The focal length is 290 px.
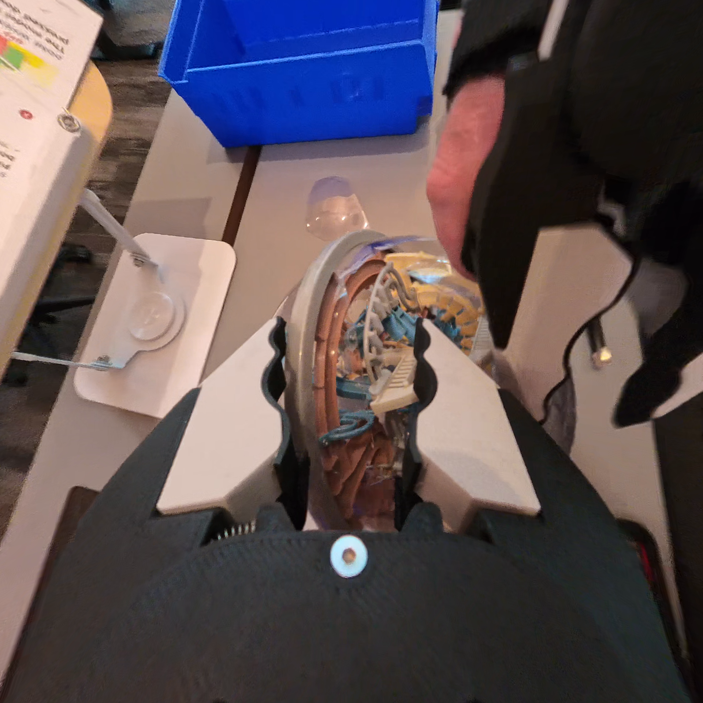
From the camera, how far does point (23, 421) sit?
126.5 cm

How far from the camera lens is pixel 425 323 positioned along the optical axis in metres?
0.123

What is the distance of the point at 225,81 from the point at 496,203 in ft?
1.287

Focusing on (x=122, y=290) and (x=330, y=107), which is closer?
(x=330, y=107)

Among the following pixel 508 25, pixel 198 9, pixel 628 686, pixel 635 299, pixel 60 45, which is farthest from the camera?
pixel 198 9

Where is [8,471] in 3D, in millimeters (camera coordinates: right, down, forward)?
(-1429, 501, 1228)

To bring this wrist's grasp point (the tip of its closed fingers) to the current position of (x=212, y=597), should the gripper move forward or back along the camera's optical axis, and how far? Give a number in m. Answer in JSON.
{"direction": "back", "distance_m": 0.107}

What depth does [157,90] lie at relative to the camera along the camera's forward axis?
61.54 inches

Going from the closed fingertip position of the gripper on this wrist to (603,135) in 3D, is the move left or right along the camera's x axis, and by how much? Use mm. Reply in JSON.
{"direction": "right", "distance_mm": 48}

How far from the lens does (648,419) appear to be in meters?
0.115

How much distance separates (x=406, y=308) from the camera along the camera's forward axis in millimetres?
150

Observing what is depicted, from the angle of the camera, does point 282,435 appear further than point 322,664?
Yes

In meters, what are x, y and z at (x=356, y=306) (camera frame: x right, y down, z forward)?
(0.002, -0.022, 0.142)

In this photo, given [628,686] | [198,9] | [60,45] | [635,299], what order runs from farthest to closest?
1. [198,9]
2. [60,45]
3. [635,299]
4. [628,686]

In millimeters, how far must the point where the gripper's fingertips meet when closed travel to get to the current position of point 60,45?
312

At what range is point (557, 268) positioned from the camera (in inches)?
3.06

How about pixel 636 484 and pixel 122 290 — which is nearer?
pixel 636 484

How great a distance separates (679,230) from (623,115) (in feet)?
0.187

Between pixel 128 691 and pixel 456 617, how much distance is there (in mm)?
43

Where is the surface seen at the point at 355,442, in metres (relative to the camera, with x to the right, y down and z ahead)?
(0.002, 0.039, 0.127)

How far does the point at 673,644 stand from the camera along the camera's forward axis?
0.752ft

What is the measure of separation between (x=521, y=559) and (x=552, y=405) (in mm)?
113

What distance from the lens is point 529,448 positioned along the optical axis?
2.83 inches

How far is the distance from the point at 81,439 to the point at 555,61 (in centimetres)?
49.2

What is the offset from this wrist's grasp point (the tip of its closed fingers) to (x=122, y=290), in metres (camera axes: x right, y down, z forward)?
(-0.297, -0.063, 0.230)

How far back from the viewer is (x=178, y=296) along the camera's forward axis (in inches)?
14.43
